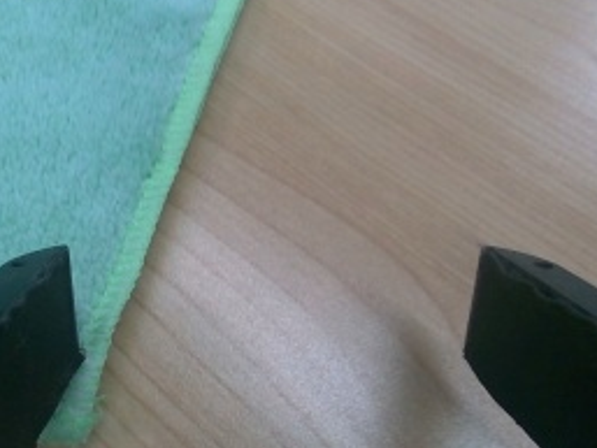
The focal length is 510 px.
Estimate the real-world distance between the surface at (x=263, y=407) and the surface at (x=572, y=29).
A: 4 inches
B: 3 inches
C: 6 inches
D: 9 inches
C
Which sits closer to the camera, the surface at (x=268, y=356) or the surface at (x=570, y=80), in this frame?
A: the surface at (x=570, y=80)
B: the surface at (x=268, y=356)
B
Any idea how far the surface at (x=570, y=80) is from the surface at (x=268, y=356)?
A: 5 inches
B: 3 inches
A
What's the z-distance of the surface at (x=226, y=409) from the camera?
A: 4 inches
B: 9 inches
A
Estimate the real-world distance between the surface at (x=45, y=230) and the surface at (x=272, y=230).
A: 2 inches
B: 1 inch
A
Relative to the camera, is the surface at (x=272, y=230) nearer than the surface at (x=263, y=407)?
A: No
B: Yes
A
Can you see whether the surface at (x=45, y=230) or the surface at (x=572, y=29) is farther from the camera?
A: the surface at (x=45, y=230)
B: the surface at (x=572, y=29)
B
